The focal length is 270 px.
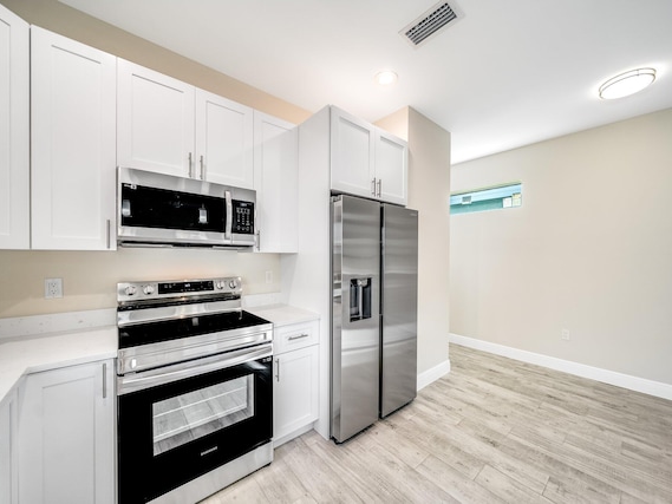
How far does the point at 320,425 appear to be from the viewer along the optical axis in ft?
7.16

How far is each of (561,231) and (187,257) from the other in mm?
4136

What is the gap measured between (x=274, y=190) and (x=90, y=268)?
132cm

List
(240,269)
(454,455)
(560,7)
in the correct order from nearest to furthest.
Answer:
(560,7) < (454,455) < (240,269)

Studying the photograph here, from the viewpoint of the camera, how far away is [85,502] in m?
1.36

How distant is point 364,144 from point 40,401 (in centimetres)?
247

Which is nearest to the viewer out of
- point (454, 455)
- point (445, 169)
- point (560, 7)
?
point (560, 7)

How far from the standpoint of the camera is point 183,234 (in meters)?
1.85

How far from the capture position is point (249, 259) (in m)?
2.50

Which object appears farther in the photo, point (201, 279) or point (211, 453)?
point (201, 279)

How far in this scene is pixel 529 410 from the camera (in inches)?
96.3

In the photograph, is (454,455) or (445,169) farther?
(445,169)

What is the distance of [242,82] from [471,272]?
12.6ft

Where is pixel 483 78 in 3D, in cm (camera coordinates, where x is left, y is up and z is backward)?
(-128, 150, -227)

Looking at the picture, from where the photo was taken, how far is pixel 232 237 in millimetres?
2030

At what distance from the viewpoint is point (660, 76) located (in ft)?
7.00

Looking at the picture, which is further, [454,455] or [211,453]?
[454,455]

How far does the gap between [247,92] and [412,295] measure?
7.94 ft

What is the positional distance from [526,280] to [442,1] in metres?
3.35

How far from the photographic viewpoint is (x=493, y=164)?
12.8 feet

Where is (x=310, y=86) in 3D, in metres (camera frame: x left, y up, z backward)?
(0.23, 1.51, -2.51)

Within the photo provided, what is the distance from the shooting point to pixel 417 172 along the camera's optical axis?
288 centimetres

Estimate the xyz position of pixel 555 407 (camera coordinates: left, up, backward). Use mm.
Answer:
(-2097, -1480, -2472)
